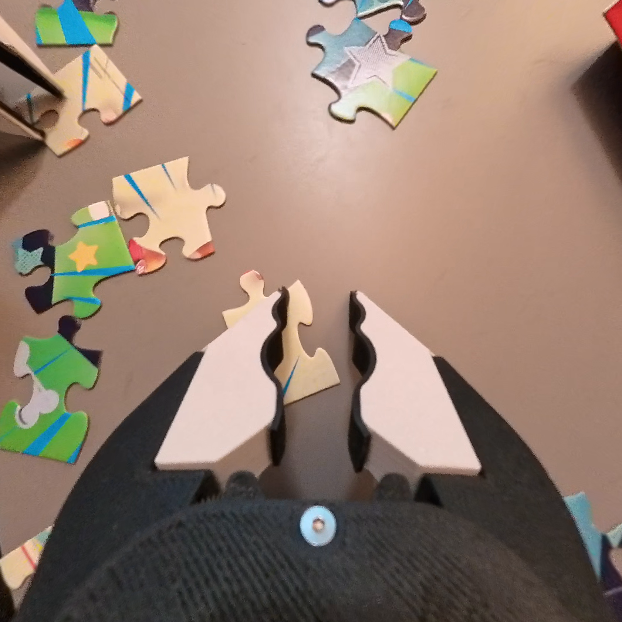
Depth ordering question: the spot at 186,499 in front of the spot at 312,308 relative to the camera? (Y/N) Y
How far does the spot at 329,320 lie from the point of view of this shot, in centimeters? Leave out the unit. 15.6
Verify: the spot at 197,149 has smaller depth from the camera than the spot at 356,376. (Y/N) N
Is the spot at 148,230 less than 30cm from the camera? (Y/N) Y
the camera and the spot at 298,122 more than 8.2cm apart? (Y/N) Y
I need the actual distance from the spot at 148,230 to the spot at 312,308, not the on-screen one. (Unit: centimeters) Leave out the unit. 10.1
